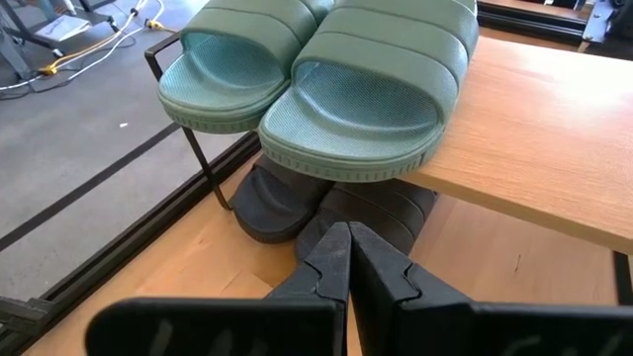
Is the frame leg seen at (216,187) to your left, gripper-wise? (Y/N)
Y.
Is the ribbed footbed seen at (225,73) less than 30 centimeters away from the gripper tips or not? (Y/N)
Y.
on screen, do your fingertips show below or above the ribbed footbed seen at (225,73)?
Below.
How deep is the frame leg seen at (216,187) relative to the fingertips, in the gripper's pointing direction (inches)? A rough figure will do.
9 inches.
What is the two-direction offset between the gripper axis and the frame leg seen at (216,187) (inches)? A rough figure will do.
Left by 5 inches, then down by 3 inches.
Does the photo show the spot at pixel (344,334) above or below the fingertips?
Below.
